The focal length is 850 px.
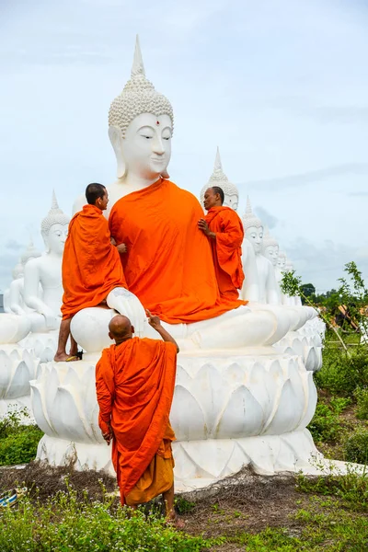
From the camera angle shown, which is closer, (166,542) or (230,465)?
(166,542)

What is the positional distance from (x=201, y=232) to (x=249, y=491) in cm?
228

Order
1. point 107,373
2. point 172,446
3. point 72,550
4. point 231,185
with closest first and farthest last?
1. point 72,550
2. point 107,373
3. point 172,446
4. point 231,185

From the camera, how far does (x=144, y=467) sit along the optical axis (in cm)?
502

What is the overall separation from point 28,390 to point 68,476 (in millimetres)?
4572

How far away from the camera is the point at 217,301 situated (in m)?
7.04

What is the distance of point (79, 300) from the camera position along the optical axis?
655 cm

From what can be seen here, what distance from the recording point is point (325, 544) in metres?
4.87

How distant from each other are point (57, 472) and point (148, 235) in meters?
2.00

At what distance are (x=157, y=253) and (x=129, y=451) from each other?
7.24ft

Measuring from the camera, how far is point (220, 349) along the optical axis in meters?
6.67

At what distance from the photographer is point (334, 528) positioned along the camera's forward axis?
5102 mm

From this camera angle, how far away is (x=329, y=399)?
11477mm

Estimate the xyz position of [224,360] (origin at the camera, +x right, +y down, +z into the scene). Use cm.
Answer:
(30, 63, 637)

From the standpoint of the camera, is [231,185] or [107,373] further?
[231,185]

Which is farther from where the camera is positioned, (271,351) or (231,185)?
(231,185)

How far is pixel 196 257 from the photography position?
711 cm

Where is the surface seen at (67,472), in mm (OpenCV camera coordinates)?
(-872, 1472, 6344)

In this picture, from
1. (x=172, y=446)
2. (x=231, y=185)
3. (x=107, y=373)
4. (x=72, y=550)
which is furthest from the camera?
(x=231, y=185)

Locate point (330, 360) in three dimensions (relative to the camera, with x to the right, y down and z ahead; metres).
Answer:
(2.43, 1.39, 14.02)

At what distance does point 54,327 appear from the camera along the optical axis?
12930mm

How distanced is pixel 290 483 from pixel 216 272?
1.99m

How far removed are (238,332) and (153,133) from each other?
184 centimetres
